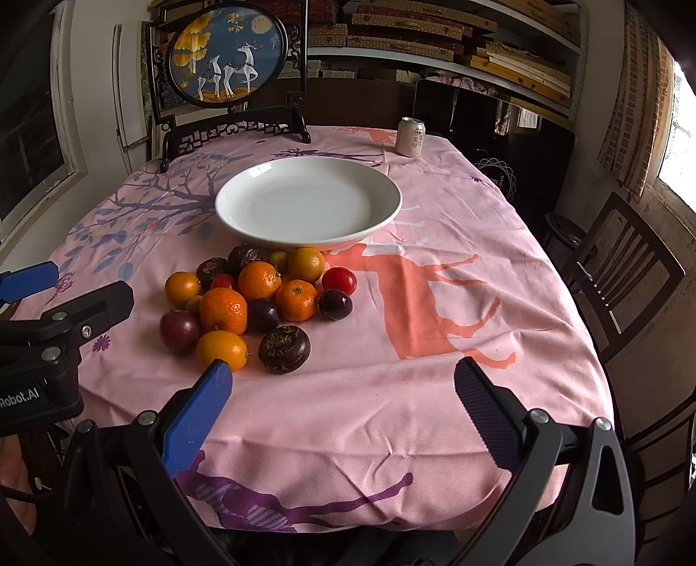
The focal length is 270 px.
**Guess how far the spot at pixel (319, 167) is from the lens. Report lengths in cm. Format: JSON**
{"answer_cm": 43}

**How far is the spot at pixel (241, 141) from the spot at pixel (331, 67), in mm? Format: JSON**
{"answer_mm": 941}

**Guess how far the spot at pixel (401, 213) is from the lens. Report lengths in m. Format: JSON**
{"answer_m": 0.37}

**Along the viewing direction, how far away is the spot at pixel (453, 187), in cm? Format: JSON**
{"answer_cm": 45}

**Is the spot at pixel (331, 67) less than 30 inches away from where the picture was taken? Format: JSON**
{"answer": false}

